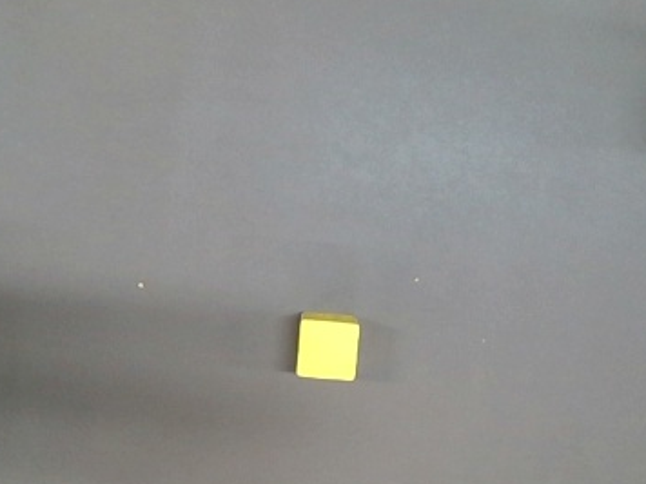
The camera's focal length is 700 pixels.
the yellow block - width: 5 cm.
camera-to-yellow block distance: 59 cm.
